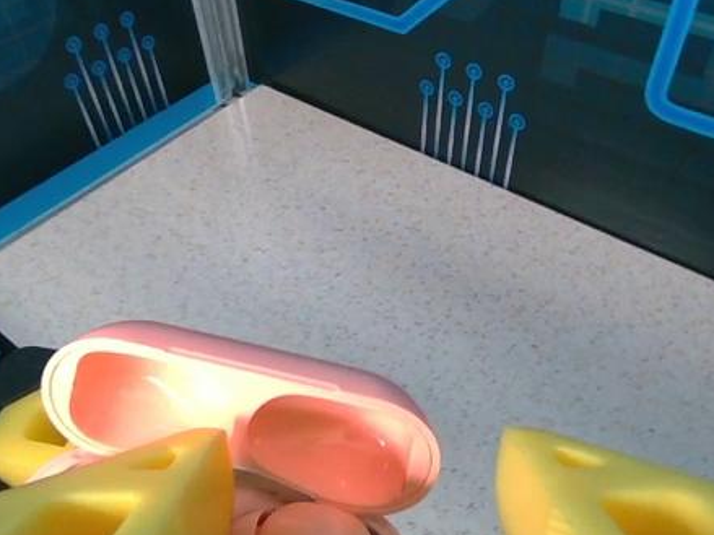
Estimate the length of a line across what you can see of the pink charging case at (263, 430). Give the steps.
Actual size ≈ 5.4 cm
Endpoints: (87, 335), (406, 508)
Size in the image = √((406 − 87)² + (508 − 335)²) = 363 px
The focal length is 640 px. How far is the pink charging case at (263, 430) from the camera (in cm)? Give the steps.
Depth = focal length × actual size / size in the image = 640 × 5.4 / 363 = 9.5 cm
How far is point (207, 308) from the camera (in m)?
0.599
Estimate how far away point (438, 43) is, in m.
0.659
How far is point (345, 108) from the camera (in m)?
0.811
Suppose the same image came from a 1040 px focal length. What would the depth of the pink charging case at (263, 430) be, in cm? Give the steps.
Depth = focal length × actual size / size in the image = 1040 × 5.4 / 363 = 15.5 cm
